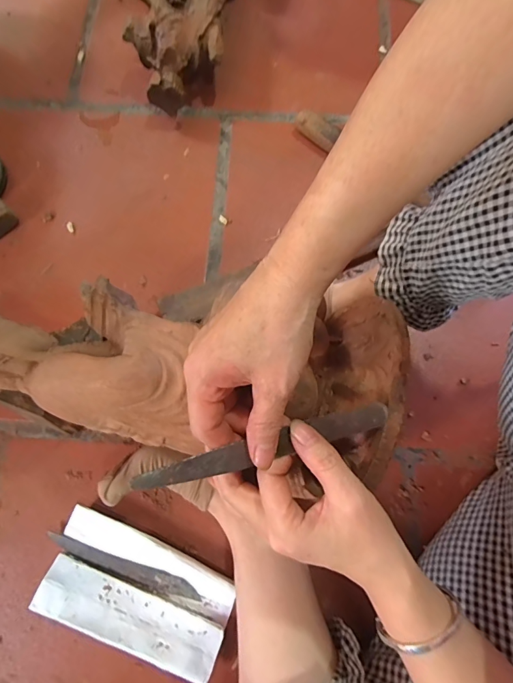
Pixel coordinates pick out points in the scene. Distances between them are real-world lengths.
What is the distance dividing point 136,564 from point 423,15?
0.53 meters

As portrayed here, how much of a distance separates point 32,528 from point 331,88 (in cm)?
78.0

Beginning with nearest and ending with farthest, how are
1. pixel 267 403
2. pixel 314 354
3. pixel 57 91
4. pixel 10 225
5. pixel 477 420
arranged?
pixel 267 403 < pixel 314 354 < pixel 477 420 < pixel 10 225 < pixel 57 91

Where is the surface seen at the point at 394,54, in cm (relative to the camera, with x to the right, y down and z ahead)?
(6.4, -13.4, 18.1)

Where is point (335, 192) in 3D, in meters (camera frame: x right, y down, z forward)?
(0.040, -0.076, 0.198)

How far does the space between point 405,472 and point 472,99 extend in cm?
42.3

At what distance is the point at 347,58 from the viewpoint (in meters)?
0.65

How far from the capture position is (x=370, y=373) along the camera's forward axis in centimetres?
30.1

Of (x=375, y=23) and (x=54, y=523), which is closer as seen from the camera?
(x=54, y=523)

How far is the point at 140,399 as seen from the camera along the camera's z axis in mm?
295

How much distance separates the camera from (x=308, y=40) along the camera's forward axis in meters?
0.66

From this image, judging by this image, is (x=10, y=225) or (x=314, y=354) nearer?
(x=314, y=354)

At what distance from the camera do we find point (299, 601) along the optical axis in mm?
375

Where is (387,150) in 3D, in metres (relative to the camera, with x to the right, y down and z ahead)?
(0.063, -0.092, 0.187)

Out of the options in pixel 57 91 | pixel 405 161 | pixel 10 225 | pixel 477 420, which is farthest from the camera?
pixel 57 91

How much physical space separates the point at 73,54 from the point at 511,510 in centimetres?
89.9

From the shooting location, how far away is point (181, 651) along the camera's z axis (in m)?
0.42

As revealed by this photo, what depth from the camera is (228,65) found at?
25.07 inches

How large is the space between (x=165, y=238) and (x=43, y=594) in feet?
1.52

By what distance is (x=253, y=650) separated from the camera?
349 millimetres

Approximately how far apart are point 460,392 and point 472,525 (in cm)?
16.8

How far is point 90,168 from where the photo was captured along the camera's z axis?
59.9 centimetres

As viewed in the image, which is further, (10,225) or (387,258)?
(10,225)
